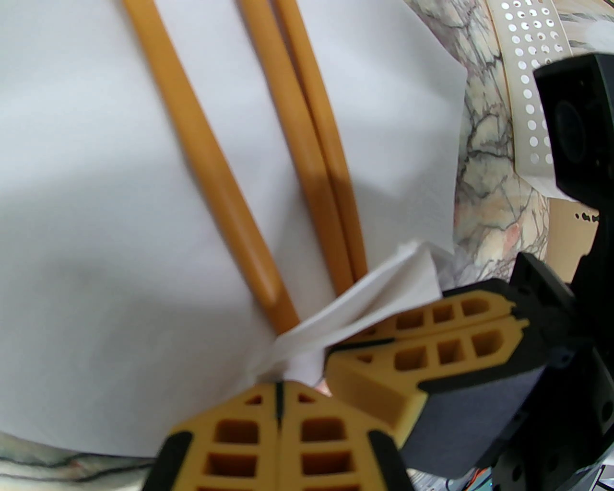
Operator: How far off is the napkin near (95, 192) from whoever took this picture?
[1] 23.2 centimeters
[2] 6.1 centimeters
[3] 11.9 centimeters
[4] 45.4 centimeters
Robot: 2
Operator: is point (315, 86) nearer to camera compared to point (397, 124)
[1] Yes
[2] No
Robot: 1
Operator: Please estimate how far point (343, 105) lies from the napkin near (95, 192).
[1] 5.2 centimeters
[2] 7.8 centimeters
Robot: 2
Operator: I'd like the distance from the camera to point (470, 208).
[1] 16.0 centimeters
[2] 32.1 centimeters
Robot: 1
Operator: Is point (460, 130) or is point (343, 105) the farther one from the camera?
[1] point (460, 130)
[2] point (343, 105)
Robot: 1
